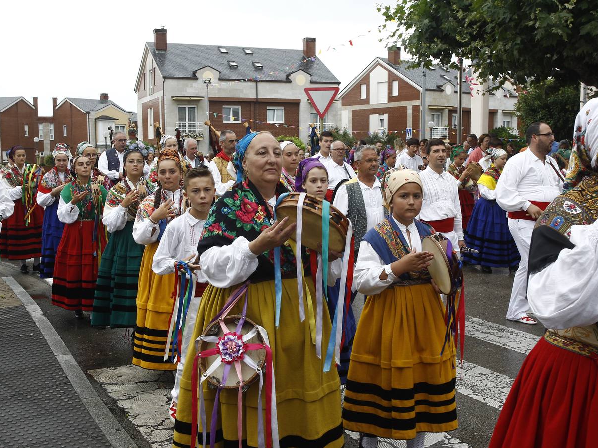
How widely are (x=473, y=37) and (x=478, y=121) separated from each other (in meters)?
11.6

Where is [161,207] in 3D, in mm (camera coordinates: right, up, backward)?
(-1192, 141, -5553)

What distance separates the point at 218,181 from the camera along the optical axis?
9861 millimetres

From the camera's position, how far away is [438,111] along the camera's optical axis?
4754cm

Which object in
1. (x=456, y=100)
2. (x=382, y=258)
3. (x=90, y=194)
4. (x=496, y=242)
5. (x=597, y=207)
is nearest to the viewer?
(x=597, y=207)

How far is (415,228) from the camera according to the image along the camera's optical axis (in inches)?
168

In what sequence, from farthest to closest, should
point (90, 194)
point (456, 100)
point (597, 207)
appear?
point (456, 100) > point (90, 194) > point (597, 207)

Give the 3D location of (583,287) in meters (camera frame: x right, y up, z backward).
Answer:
(0.98, -0.22, -2.24)

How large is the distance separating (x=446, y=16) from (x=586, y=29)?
4.08 meters

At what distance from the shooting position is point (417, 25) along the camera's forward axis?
566 inches

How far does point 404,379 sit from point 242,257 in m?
1.42

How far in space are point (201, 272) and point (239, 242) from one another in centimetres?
141

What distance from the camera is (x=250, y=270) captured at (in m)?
3.08

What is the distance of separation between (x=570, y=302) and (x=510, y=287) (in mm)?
7594

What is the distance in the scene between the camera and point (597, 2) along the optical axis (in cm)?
1036

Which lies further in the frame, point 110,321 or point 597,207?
point 110,321

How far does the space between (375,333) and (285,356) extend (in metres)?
0.85

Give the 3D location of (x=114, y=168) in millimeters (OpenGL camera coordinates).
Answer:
(-3622, 1103, -12567)

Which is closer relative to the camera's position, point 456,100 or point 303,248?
point 303,248

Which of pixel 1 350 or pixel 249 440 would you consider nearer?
pixel 249 440

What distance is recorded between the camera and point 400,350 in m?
3.84

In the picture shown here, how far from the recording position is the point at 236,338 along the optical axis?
3.16m

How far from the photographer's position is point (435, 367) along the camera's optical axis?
3.90m
